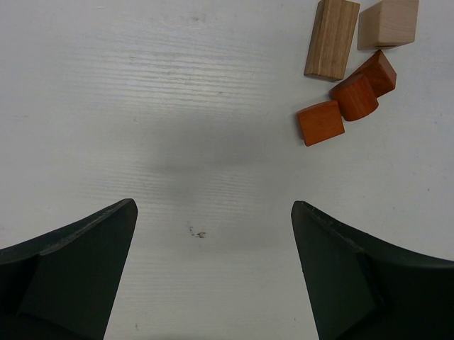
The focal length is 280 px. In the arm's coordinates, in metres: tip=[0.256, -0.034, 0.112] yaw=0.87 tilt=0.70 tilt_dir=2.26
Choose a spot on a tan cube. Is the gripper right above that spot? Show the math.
Tan cube: pixel (386, 23)
Spot straight below the gripper: (202, 171)
Gap right in the image: about 0.139 m
Gap up in the image: about 0.119 m
Image right, in the arm's axes = (cos(yaw), sin(yaw)) = (cos(0.87), sin(0.87)) = (0.645, 0.764)
Image up, in the arm's axes = (-sin(yaw), cos(yaw)) = (-0.764, 0.645)
Move = gap right * image right + gap up * image up = 0.139 * (0.645, 0.764) + 0.119 * (-0.764, 0.645) = (-0.001, 0.183) m
New position = tip + move = (0.256, -0.034) + (-0.001, 0.183) = (0.255, 0.149) m
Distance to move = sqrt((-0.001)^2 + 0.183^2) = 0.183 m
Lined up (within 0.02 m)? 0.183 >= 0.02, so no
